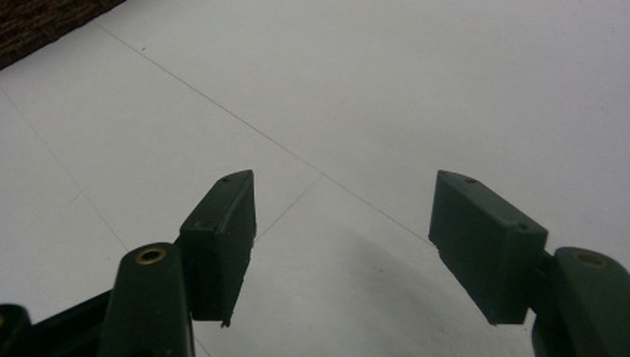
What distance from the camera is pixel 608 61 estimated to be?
0.18 meters

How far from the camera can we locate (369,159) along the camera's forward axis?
0.551ft

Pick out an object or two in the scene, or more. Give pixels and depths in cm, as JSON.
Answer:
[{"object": "white mat", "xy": [372, 89], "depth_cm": 19.7}]

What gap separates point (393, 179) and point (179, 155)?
122 mm

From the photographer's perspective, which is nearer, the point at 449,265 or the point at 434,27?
the point at 449,265

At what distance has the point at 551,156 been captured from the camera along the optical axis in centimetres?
15.5

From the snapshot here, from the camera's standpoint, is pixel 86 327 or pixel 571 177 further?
pixel 571 177

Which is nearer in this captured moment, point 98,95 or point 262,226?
point 262,226

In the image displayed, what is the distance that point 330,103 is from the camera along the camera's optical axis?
195mm

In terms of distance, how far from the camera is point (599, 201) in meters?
0.14

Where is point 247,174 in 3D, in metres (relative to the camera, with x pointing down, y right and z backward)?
(-0.001, -0.020, -0.097)

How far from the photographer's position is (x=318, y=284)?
0.14 metres

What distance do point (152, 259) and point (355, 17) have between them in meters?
0.23

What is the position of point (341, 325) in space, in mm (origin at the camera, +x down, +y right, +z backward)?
(57, 10, -126)

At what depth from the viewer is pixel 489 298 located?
0.244 feet

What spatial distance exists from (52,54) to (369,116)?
27.6 cm

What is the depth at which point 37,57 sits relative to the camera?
0.27 m

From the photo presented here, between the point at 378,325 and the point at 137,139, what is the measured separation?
0.17 meters
